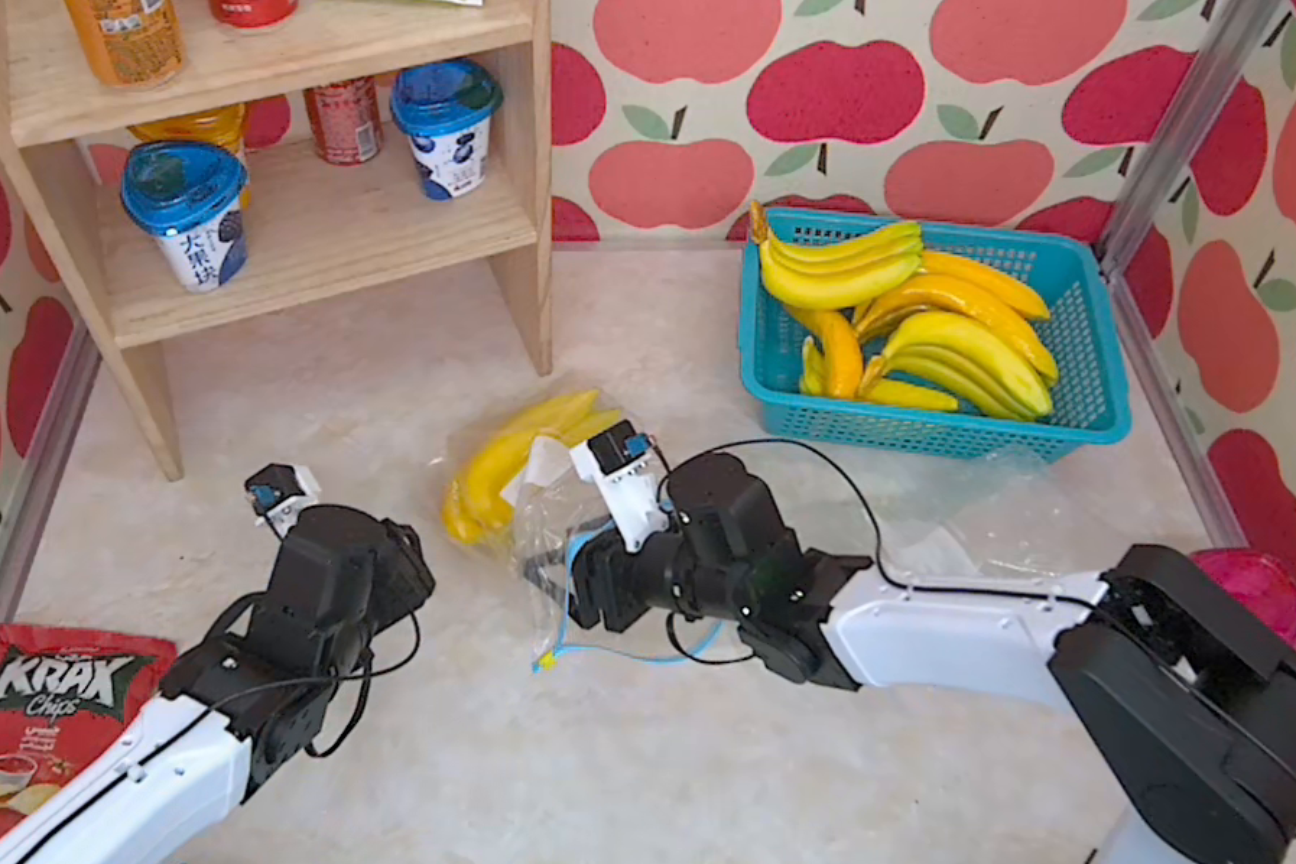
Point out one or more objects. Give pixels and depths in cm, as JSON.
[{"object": "small red can", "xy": [347, 117], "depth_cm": 95.4}, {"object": "yellow container on shelf", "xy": [221, 126], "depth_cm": 89.3}, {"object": "wooden two-tier shelf", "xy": [318, 234], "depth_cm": 95.5}]
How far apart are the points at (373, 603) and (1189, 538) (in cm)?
77.5
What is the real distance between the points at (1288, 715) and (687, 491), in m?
0.346
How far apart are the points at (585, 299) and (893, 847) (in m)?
0.616
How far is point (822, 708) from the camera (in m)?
0.890
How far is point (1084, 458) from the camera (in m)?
1.011
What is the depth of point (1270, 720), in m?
0.485
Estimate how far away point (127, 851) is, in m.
0.508
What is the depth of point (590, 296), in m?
1.197
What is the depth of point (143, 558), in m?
0.984
